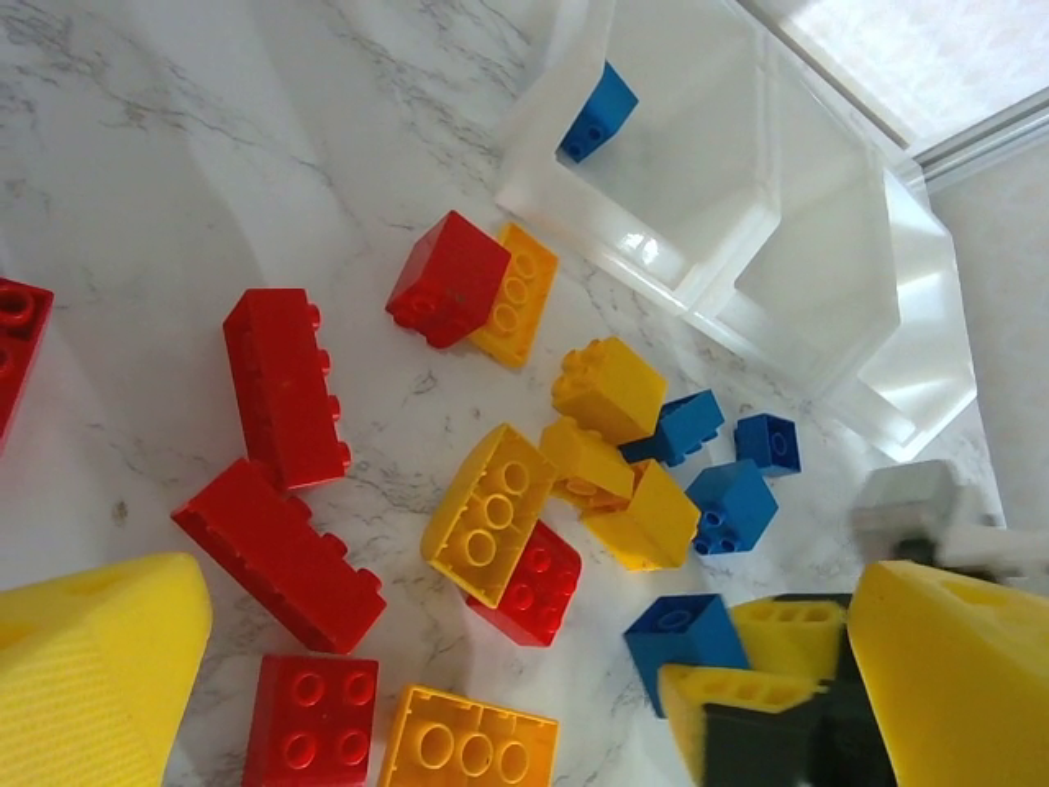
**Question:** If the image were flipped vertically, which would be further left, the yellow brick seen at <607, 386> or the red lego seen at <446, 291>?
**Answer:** the red lego

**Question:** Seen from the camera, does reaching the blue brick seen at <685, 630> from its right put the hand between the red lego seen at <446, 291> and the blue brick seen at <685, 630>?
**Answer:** no

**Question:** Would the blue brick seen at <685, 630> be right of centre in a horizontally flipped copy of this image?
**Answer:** no

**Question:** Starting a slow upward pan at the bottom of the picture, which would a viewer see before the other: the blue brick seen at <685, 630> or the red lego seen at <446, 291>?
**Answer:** the blue brick

